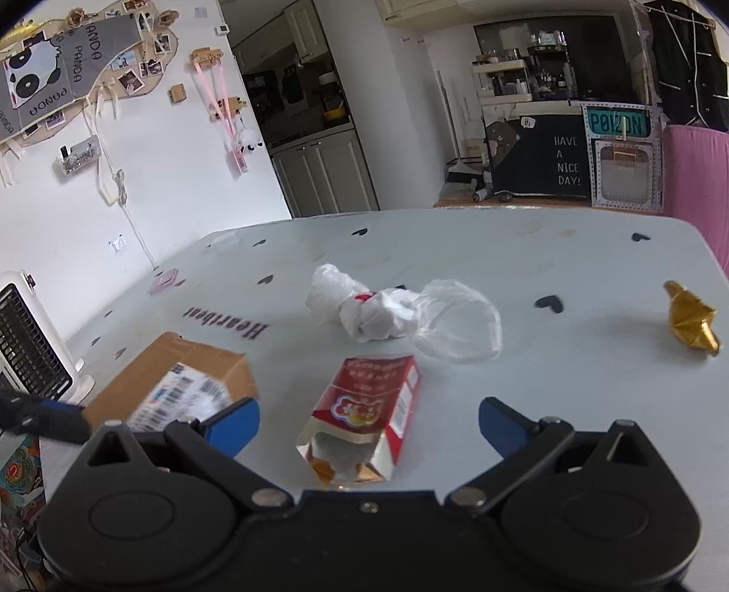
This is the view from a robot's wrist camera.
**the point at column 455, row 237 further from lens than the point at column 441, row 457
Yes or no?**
Yes

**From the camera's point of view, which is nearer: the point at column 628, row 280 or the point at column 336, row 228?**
point at column 628, row 280

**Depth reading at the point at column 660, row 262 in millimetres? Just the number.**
259

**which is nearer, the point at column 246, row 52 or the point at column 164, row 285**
point at column 164, row 285

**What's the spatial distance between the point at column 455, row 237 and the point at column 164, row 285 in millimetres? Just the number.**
628

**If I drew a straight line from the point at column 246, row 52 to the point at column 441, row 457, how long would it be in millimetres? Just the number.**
3141

